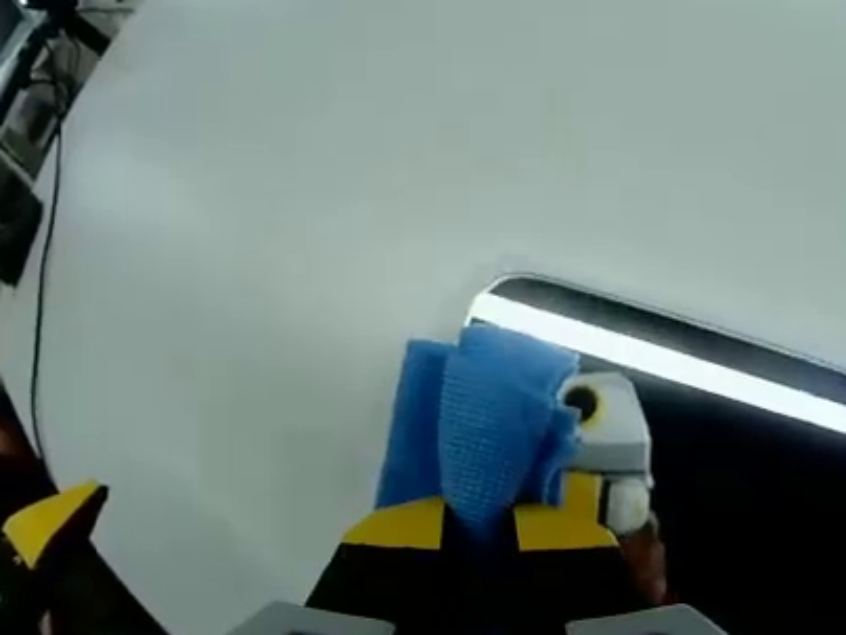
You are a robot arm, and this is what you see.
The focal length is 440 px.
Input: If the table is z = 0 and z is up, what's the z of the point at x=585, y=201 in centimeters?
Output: around 0 centimetres
